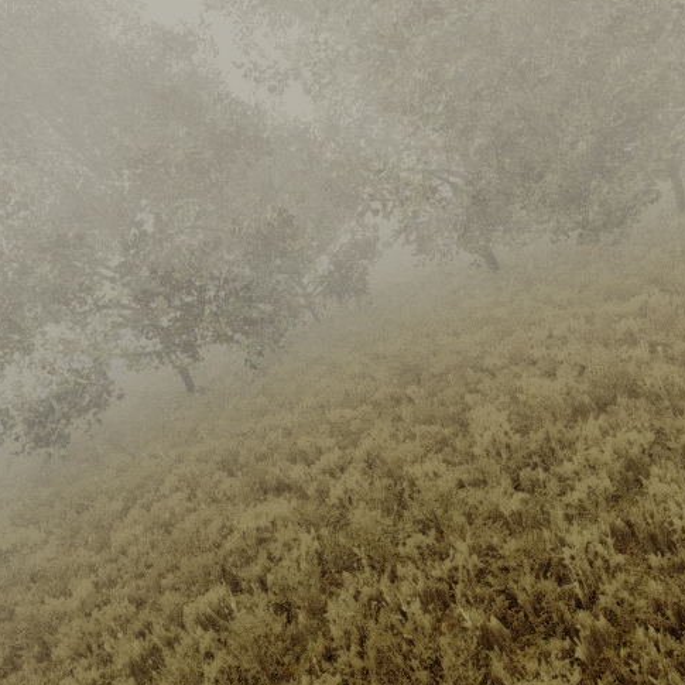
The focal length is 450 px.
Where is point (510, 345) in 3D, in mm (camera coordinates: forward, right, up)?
(9380, 3516, -32)

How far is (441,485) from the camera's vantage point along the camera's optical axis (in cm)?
581

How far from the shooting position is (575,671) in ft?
10.8

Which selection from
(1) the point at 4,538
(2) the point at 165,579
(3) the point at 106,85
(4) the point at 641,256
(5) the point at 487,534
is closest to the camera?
(5) the point at 487,534

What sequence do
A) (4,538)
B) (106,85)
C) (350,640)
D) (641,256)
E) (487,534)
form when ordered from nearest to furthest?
1. (350,640)
2. (487,534)
3. (4,538)
4. (641,256)
5. (106,85)

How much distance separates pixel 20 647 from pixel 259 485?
4038mm

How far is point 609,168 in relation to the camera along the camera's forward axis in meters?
14.1

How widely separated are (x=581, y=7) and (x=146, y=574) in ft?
57.9

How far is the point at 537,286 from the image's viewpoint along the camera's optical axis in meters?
13.5

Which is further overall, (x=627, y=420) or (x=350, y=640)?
(x=627, y=420)

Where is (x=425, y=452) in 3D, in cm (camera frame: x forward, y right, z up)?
(744, 135, -175)

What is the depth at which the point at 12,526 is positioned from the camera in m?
12.3

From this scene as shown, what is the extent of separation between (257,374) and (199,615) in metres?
12.2

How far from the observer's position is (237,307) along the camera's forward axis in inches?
585

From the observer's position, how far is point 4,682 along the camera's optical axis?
6228 mm

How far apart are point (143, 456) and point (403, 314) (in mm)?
10445

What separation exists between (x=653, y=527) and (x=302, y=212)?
21210 millimetres

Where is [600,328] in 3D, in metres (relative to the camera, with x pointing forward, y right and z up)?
(8.58, 4.99, 0.29)

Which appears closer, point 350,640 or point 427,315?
point 350,640

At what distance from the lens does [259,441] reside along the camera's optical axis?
34.2ft

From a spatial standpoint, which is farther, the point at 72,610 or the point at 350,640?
the point at 72,610

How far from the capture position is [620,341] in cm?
839

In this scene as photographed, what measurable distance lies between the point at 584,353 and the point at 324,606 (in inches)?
231
